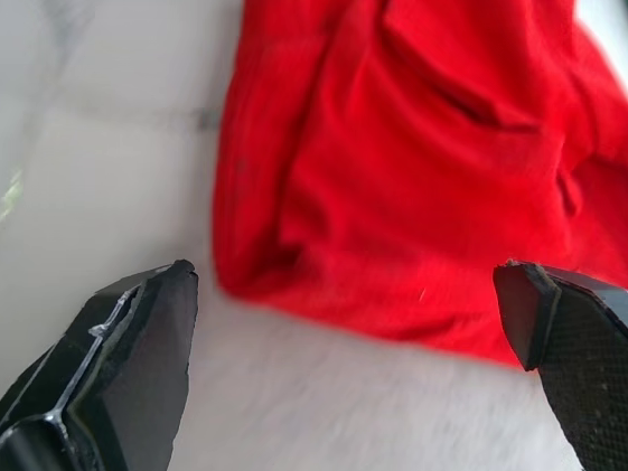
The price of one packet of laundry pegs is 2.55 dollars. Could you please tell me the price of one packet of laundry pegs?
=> 2.55 dollars
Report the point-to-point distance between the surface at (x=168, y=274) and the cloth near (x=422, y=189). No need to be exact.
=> 0.09 metres
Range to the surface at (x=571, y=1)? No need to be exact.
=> 0.19 metres
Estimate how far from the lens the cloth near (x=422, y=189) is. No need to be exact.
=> 0.14 metres
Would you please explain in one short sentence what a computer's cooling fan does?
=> It moves air to carry heat away from the components.
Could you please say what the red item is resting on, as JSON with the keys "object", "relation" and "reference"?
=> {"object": "red cloth", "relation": "on", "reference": "pale surface"}
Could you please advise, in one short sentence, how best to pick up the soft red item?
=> Pinch a raised fold gently and lift it slowly.
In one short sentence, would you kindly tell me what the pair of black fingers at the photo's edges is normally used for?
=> They are normally used for grasping and holding objects.
